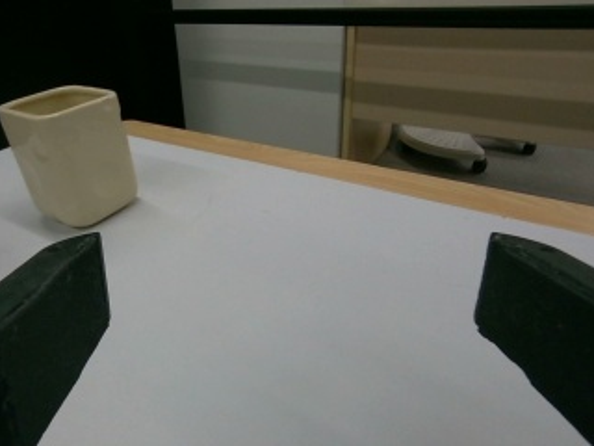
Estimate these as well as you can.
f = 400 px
Set the gripper width for the cup: how wide is it?
a: 26.3 cm
b: 18.7 cm
c: 9.4 cm
d: 13.3 cm
c
Please tell me the depth of the cup as seen from the camera.
a: 228.4 cm
b: 118.1 cm
c: 31.5 cm
d: 61.0 cm
c
How long is the cup at its longest point?
a: 13.2 cm
b: 23.7 cm
a
